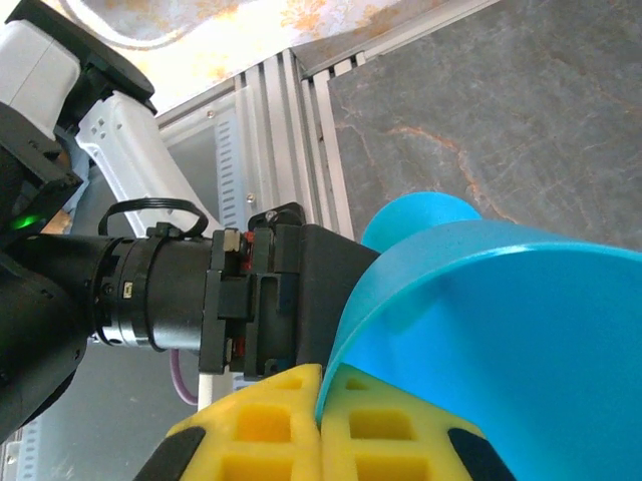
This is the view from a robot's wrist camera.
The z-distance from the camera to point (543, 72) is 34.9 cm.
The range from the camera to point (524, 129) is 34.5 cm.
The estimated distance from point (13, 184) to point (36, 106) is 11.0 cm.
From the viewpoint of this photo, point (597, 440) is 10.6 cm away.
The camera is separated from point (13, 184) by 17.0 cm.
Looking at point (523, 46) and point (307, 439), what sits nearer the lens is point (307, 439).
The distance between the lens and point (36, 106) is 24.8 cm.
Point (543, 72) and point (523, 46) are 3.5 cm apart.
